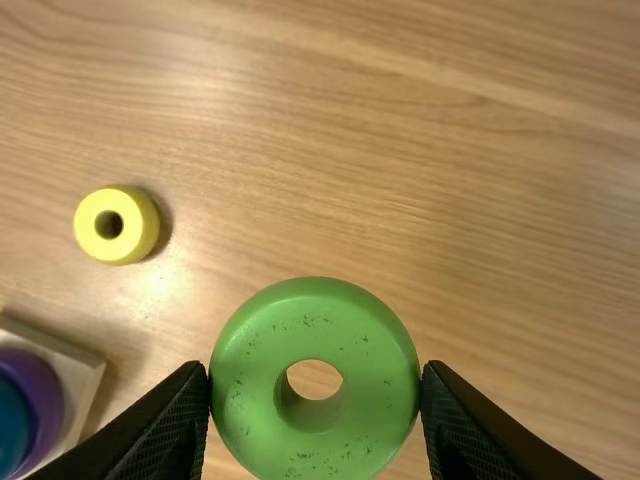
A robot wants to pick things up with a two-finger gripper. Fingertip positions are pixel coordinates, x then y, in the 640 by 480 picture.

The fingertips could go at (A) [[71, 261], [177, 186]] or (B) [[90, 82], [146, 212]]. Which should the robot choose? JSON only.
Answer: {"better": "A", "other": "finger_hits_object"}

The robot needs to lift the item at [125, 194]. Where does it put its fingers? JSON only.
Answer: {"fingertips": [[124, 279], [126, 169]]}

